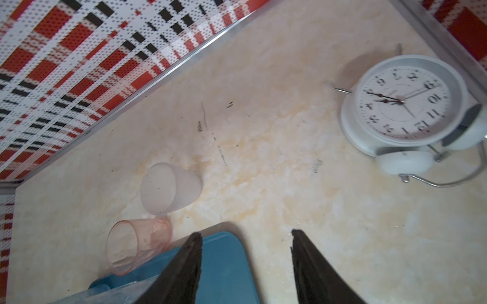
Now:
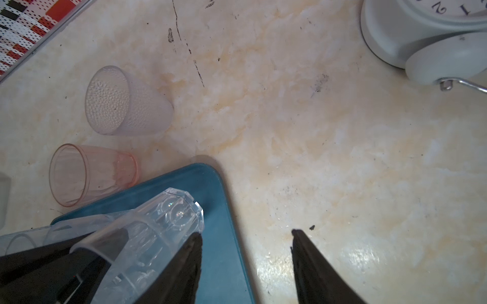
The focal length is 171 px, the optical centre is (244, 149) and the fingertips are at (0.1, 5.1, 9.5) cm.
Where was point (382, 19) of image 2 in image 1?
[353, 128]
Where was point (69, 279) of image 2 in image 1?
out of view
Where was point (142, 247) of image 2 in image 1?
out of view
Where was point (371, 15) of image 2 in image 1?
[346, 122]
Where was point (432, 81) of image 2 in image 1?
[396, 173]
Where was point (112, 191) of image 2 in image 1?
[150, 257]
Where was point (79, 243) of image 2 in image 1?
out of view
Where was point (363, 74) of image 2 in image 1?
[348, 160]
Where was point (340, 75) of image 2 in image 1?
[330, 161]
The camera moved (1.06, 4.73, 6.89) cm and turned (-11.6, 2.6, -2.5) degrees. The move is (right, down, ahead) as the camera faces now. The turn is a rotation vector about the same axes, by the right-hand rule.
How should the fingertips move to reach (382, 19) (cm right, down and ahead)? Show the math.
Same point in image 1: (353, 128)
Lens distortion: small
Without the rotation = (353, 128) rotated by (11.6, -2.6, 2.5) degrees = (348, 97)
Shift in y = 97 - 19 = 78 px
Pixels from centre = 97 - 149 = -52 px
Depth = (focal length * move down - pixels from centre * move ahead) / shift = (171 * 4.73 - (-52) * 6.89) / 78 = (808.83 - (-358.28)) / 78 = 1167.11 / 78 = 15.0 cm
Right of the camera ≈ 12.1 cm
Down from the camera ≈ -10.8 cm
Offset = (right, down, depth) - fingertips = (12.1, -10.8, 15.0) - (0.1, 5.1, 9.5) = (12.0, -15.9, 5.5) cm
Between the fingers? no
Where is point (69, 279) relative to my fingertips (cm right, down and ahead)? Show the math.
Same point in image 1: out of view, so can't triangulate
Estimated depth ≈ 12.5 cm
Right of the camera ≈ -12.9 cm
Down from the camera ≈ 8.9 cm
Offset = (right, down, depth) - fingertips = (-12.9, 8.9, 12.5) - (0.1, 5.1, 9.5) = (-13.0, 3.8, 3.0) cm
Between the fingers? no
